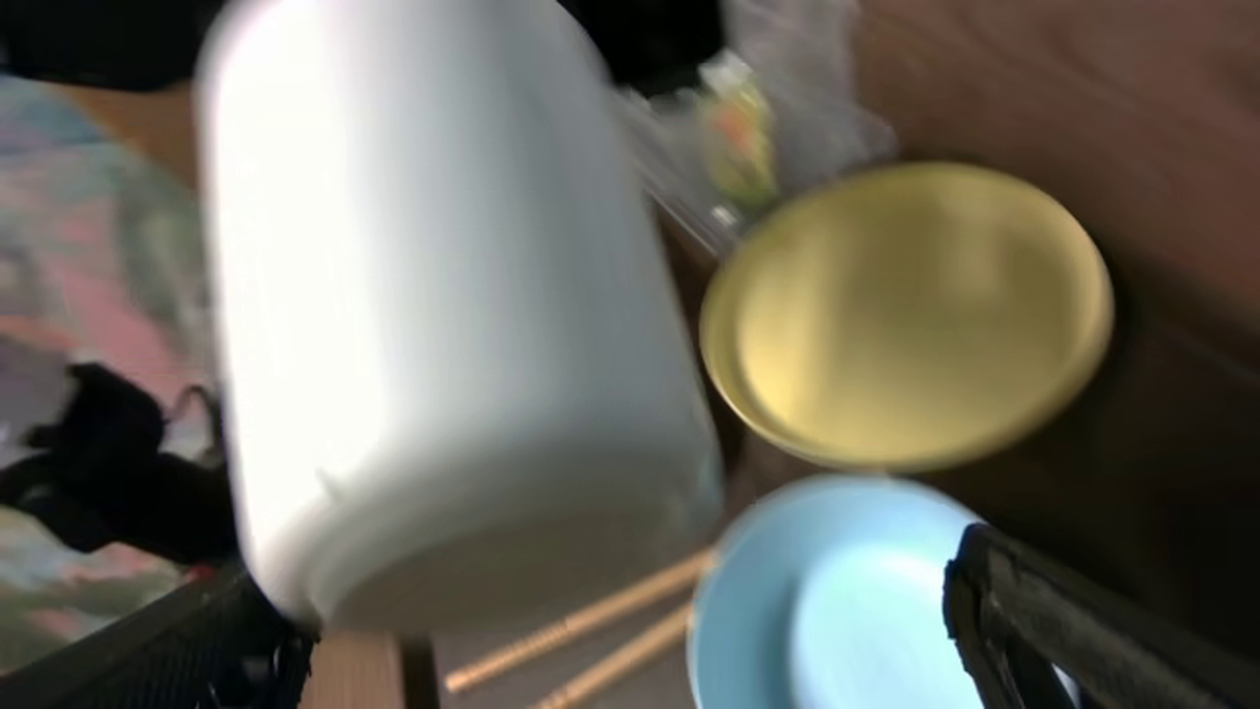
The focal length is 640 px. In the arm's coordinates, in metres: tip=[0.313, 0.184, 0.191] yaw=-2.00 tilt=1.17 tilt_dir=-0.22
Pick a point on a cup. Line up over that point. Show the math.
Cup: pixel (436, 296)
Where the gripper would land: (622, 586)
Offset right in the image ≈ -0.001 m
Offset up in the image ≈ 0.018 m
Image right, in the arm's axes = (cos(yaw), sin(yaw)) = (cos(-2.00), sin(-2.00)) = (-0.416, -0.909)
Image up, in the arm's axes = (-sin(yaw), cos(yaw)) = (0.909, -0.416)
Move = offset right × image right + offset up × image up = -0.001 × (-0.416, -0.909) + 0.018 × (0.909, -0.416) = (0.017, -0.007) m
New position = tip + move = (0.313, 0.184) + (0.017, -0.007) = (0.330, 0.177) m
Distance to move = √(0.017² + (-0.007)²) = 0.018 m
Lined up already (within 0.02 m)? 0.018 < 0.02, so yes
